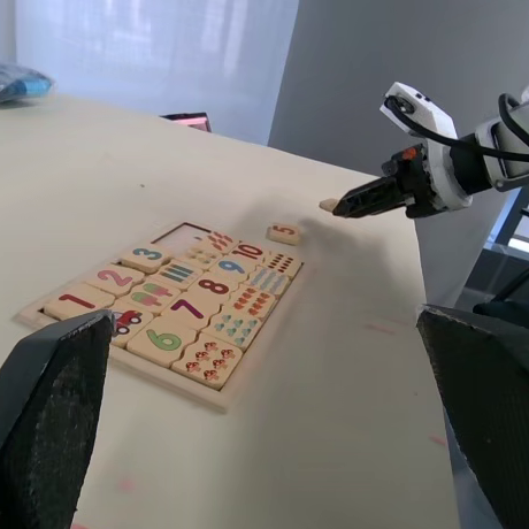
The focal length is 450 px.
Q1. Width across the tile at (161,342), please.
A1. 2.7 cm

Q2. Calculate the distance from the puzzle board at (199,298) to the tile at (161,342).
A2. 5.4 cm

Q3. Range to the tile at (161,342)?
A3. 24.6 cm

